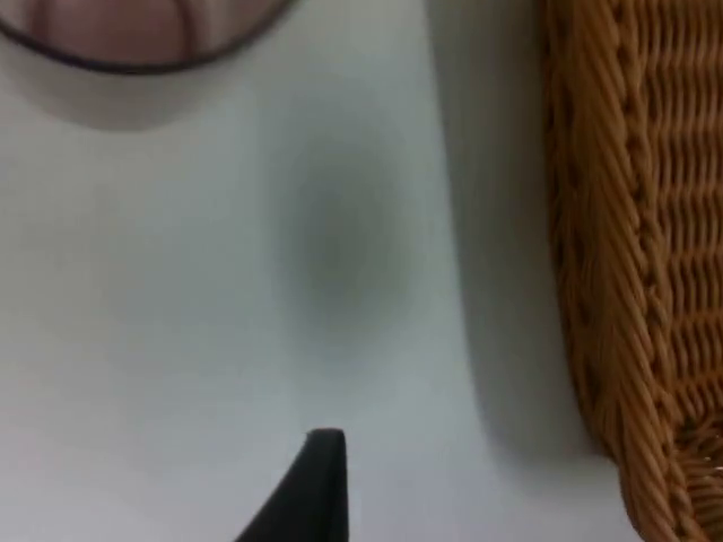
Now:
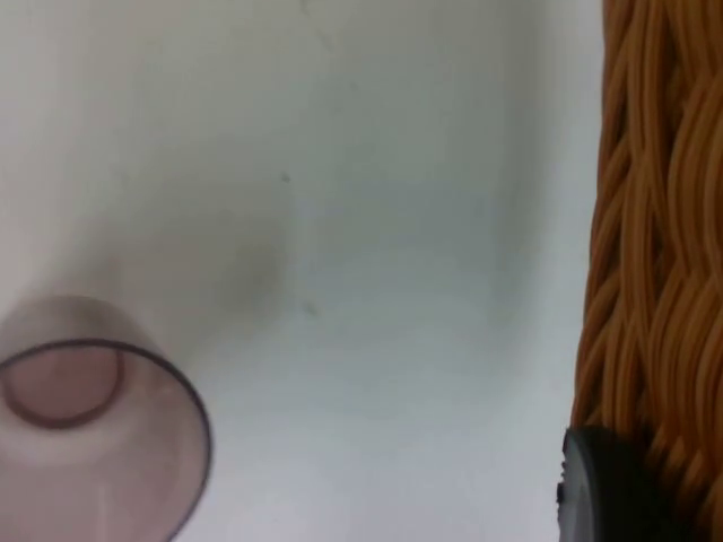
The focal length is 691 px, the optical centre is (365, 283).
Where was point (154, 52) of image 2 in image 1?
out of view
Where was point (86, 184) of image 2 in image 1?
out of view
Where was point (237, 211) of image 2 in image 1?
out of view
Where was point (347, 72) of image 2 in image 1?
out of view
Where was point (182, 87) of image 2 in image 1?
out of view
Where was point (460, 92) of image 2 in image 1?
out of view
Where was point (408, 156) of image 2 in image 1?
out of view
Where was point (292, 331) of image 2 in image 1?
out of view
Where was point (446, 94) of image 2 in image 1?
out of view
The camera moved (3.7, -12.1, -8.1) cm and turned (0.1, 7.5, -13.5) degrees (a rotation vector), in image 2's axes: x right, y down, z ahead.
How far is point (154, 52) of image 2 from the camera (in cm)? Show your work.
Match in image 1: out of view, so can't triangulate
Estimated depth ≈ 26.6 cm
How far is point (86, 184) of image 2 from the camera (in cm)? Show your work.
Match in image 1: out of view, so can't triangulate
Estimated depth ≈ 26.3 cm
